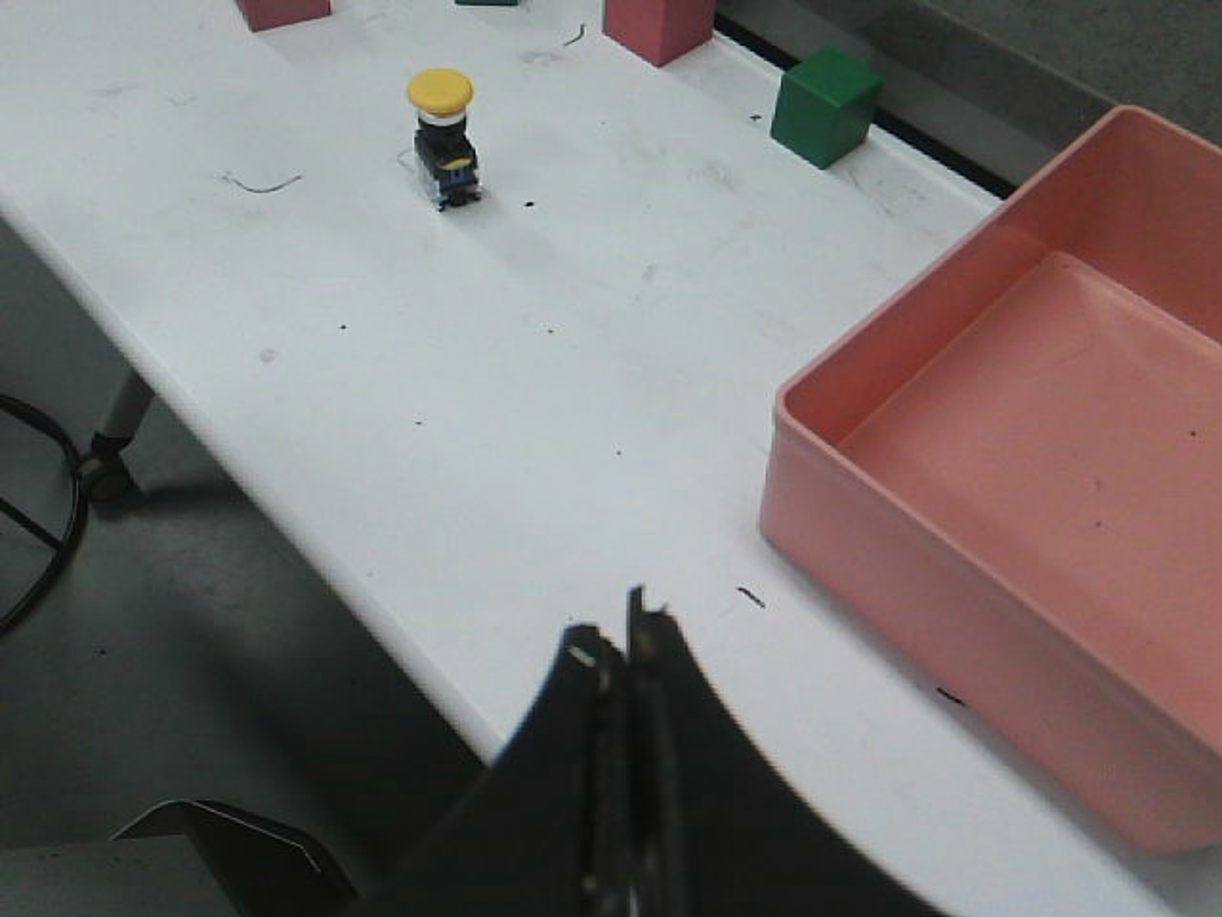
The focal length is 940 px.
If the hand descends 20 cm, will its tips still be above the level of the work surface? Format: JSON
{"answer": true}
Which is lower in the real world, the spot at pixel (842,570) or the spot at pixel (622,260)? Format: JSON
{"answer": "spot at pixel (622,260)"}
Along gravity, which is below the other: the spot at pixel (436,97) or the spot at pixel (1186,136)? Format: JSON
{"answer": "spot at pixel (436,97)"}
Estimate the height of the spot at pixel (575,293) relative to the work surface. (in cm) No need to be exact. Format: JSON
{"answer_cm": 0}
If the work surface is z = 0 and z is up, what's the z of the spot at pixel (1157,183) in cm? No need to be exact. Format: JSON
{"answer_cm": 7}
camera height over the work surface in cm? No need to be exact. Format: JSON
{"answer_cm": 41}
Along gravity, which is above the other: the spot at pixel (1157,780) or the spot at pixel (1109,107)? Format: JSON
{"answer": "spot at pixel (1109,107)"}
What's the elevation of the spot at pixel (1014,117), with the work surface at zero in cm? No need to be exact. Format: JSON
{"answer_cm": 6}
